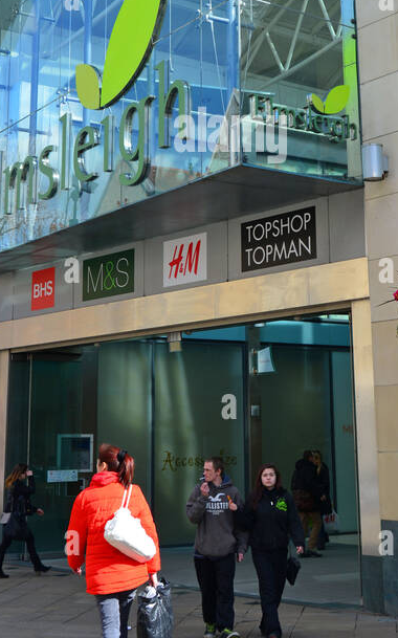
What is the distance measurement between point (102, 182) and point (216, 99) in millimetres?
3014

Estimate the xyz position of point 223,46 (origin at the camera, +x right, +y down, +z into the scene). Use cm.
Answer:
(31, -345, 1313)

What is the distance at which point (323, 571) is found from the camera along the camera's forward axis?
16.8 meters

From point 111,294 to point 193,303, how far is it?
260 cm

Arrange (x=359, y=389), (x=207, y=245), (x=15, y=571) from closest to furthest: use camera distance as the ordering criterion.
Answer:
1. (x=359, y=389)
2. (x=207, y=245)
3. (x=15, y=571)

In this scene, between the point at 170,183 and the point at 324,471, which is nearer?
the point at 170,183

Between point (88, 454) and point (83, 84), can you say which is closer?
point (83, 84)

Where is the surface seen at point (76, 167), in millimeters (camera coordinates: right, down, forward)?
(-1905, -2363, 16379)

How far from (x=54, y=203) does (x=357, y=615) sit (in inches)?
311

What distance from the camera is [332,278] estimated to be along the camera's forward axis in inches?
525

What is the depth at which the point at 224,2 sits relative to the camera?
13154 mm

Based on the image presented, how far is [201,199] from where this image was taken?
1407 cm

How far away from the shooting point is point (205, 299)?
1543 centimetres

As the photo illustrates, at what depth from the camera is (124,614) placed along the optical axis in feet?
26.2

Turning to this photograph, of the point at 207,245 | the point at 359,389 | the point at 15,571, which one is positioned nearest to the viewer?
the point at 359,389

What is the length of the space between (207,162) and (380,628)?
18.5 feet

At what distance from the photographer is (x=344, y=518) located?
76.2ft

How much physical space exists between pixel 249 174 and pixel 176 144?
1.46 m

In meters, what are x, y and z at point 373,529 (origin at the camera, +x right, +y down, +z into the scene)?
(2.07, 2.46, 12.86)

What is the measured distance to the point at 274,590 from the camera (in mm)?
10820

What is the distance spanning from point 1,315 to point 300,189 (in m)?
9.66

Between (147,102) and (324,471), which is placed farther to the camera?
(324,471)

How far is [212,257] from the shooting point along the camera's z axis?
15.5m
